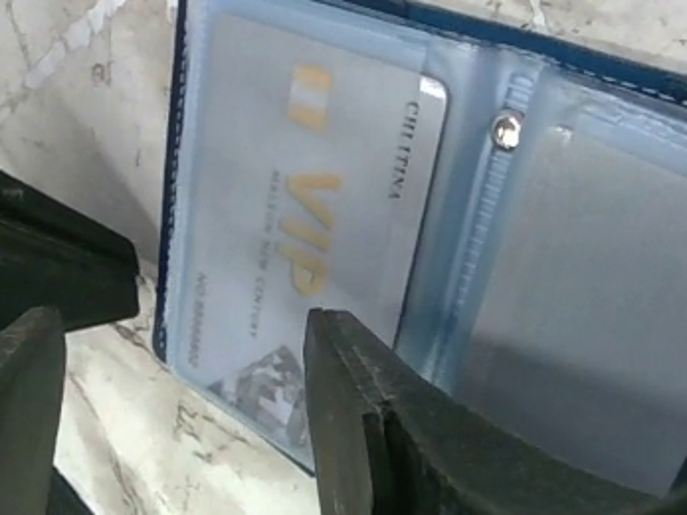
The camera depth at the point at <581, 414> is 13.6 centimetres.
The camera depth at the point at <177, 494> is 24.2 centimetres.
The camera depth at the point at <125, 294> is 19.7 centimetres.
The camera depth at the point at <541, 325> is 13.8 centimetres.
The camera depth at the point at <230, 331> is 18.8 centimetres.
